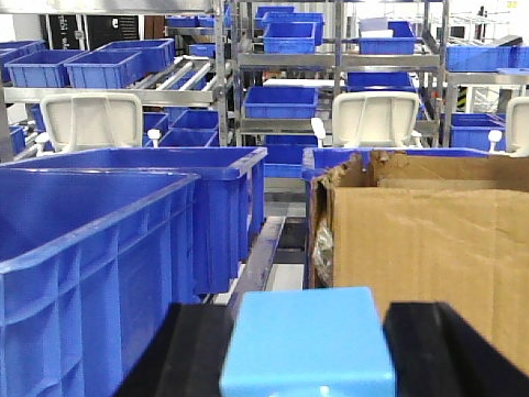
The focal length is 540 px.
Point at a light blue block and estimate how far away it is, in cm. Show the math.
Location: (309, 379)
Edge pixels: (220, 382), (395, 382)
Size in pixels = 395 - 220 = 175 px
Physical size ~ 2.8 cm
Distance from the camera = focal length * physical size / size in pixels = 540 * 2.8 / 175 = 8.6 cm
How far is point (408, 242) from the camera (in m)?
0.356
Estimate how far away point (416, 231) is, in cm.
35.4
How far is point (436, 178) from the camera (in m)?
0.637
